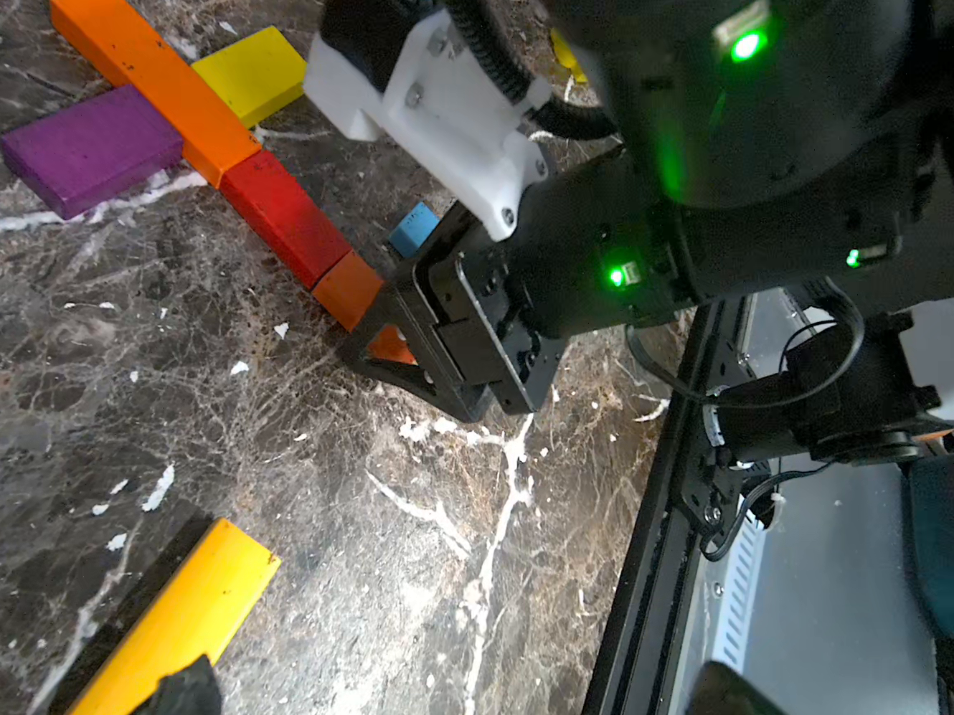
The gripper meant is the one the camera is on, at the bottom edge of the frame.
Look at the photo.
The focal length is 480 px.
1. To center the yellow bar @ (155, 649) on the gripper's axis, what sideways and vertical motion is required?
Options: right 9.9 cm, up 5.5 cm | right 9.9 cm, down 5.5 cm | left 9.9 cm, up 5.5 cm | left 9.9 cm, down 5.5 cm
left 9.9 cm, down 5.5 cm
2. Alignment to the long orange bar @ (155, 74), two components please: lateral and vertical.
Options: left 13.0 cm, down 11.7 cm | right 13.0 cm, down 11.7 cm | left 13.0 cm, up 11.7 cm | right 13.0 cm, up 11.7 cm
left 13.0 cm, up 11.7 cm
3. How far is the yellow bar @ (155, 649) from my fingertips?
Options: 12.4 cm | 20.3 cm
12.4 cm
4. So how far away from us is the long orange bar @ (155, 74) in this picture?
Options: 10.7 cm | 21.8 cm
21.8 cm
